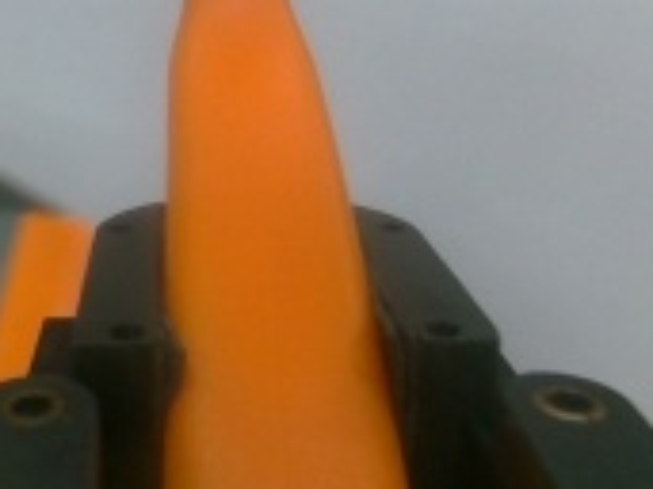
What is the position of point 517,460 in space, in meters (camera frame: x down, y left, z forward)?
(0.017, -0.015, 0.069)

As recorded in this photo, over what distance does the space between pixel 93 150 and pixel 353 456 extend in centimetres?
14.6

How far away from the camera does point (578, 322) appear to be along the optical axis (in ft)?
0.61

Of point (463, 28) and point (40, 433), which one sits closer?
point (40, 433)

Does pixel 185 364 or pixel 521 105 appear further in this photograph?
pixel 521 105

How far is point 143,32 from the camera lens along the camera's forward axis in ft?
0.79

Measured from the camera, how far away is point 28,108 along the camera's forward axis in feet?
0.69

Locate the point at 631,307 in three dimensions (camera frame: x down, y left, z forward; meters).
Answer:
(0.013, -0.063, 0.190)

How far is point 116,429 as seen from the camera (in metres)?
0.07

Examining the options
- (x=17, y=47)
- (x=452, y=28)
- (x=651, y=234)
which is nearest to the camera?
(x=651, y=234)

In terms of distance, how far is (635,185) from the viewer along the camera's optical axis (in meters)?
0.22

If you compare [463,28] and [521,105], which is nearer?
[521,105]

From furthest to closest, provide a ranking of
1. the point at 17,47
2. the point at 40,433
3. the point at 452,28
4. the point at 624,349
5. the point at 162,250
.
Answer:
the point at 452,28
the point at 17,47
the point at 624,349
the point at 162,250
the point at 40,433

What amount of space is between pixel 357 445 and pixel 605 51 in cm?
21.4

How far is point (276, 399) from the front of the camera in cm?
7.9

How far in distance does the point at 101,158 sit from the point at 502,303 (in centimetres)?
9.9

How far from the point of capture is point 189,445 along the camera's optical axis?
0.247ft

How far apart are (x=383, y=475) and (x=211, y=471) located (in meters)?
0.01

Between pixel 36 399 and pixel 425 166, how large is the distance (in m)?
0.16

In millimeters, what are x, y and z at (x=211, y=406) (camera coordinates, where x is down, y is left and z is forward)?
(15, 11, 78)

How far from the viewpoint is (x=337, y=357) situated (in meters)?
0.08

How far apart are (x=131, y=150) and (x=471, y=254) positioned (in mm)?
85

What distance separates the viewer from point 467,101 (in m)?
0.24
